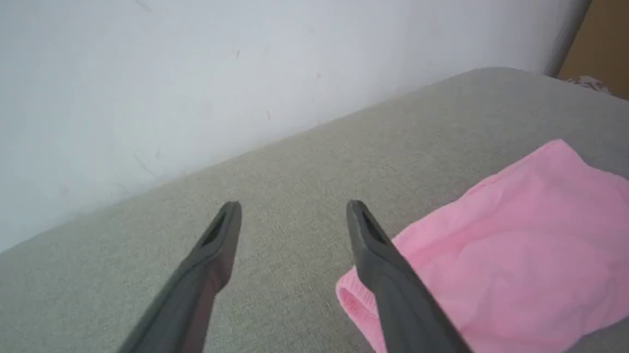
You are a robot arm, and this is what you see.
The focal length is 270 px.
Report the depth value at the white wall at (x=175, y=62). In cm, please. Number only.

41.4

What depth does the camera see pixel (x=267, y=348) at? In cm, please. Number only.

21.7

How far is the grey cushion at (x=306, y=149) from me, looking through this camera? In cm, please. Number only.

43.3

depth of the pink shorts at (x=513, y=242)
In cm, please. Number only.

25.3

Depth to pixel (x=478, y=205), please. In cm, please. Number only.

28.2

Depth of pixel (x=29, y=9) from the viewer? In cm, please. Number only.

29.8

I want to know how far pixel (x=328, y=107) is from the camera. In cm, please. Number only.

60.4

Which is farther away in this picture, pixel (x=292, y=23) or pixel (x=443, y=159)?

pixel (x=292, y=23)

